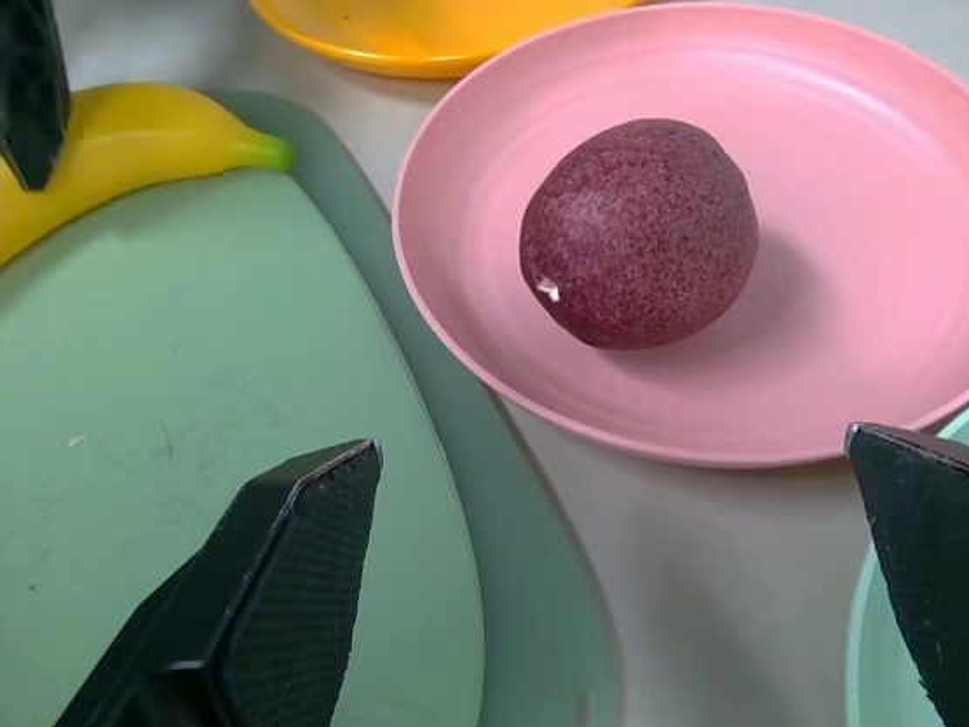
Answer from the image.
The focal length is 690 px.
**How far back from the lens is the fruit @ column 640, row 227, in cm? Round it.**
17 centimetres.

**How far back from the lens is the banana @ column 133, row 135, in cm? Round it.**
24 centimetres.

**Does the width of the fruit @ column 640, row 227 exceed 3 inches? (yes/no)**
No.

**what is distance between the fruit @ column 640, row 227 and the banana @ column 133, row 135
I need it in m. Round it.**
0.19 metres.

